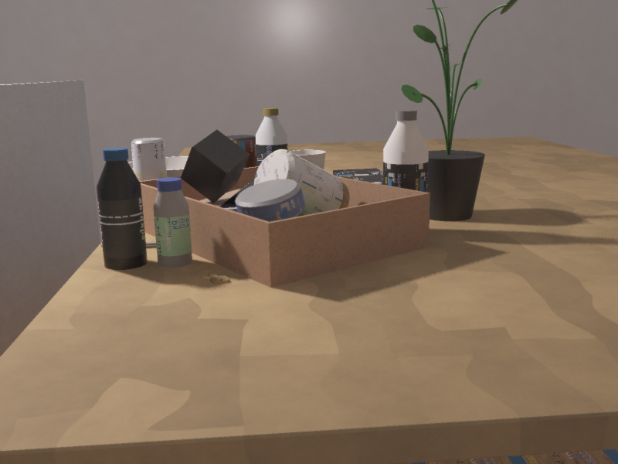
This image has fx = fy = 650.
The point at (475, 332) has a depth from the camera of sixty-one centimetres.
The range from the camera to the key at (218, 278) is seventy-seven centimetres.
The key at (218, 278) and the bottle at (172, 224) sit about ten centimetres from each other.
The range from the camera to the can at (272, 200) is seventy-nine centimetres.
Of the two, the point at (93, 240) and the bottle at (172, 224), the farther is the point at (93, 240).
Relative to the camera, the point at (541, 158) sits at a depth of one hundred seventy-one centimetres.
